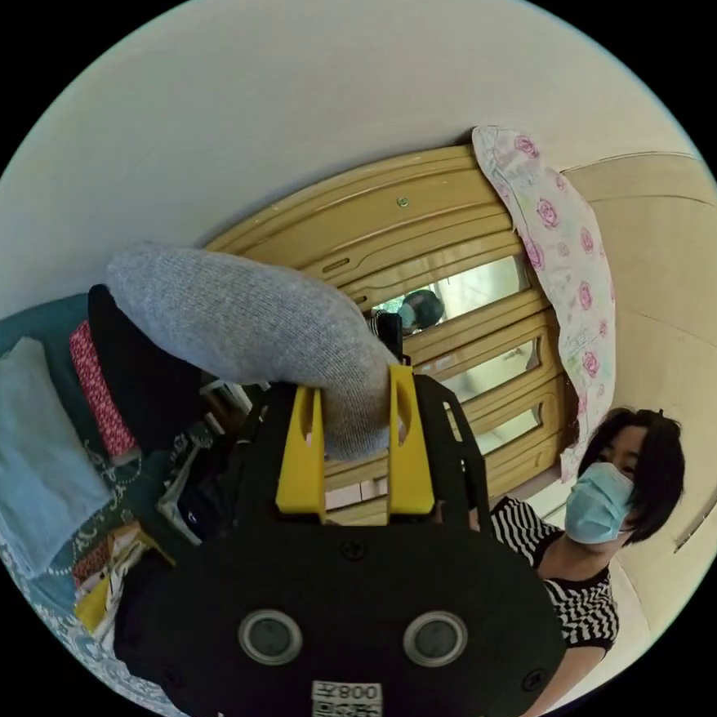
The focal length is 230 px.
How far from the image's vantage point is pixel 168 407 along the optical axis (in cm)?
22.8

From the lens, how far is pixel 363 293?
508mm

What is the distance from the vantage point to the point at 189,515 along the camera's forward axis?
0.18 metres

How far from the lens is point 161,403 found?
0.22 meters

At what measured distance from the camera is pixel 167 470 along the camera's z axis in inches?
7.65
